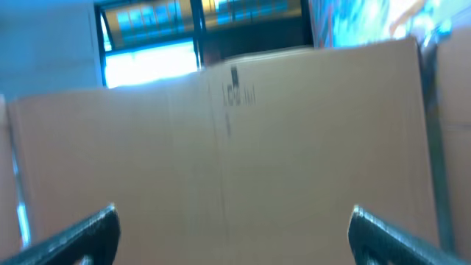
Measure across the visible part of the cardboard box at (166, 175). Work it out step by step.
Physical span ≈ 145.0 cm
Endpoints: (26, 192), (427, 144)
Apparent span = √((427 - 26)² + (192 - 144)²) = 404 px
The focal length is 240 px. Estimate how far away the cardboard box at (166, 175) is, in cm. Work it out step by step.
Depth = focal length × physical span / apparent span = 240 × 145.0 / 404 = 86.1 cm
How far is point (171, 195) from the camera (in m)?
0.853
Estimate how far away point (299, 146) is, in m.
0.786
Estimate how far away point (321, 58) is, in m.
0.771
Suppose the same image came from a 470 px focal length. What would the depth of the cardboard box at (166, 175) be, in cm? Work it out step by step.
Depth = focal length × physical span / apparent span = 470 × 145.0 / 404 = 168.7 cm
